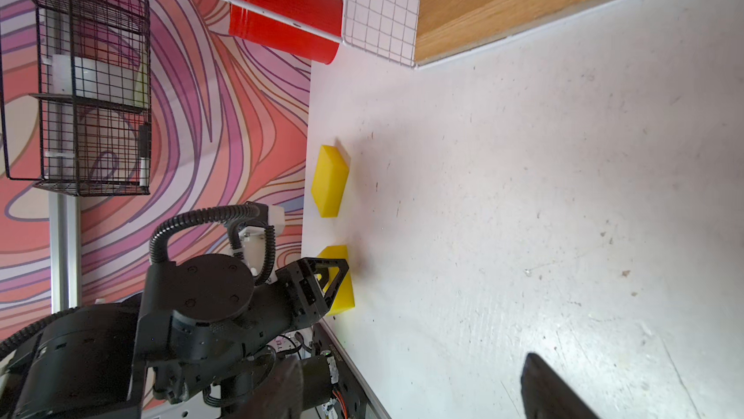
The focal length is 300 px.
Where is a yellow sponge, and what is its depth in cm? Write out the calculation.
Position in the image: (331, 171)
Edge pixels: (321, 216), (337, 149)
Apparent size = √((337 − 321)² + (216 − 149)²) = 69 px
Physical size ≈ 10.1 cm
Distance from the camera = focal length × physical size ÷ apparent size = 300 × 10.1 ÷ 69 = 43.9 cm
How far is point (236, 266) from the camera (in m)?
0.243
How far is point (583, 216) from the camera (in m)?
0.167
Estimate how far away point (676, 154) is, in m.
0.134
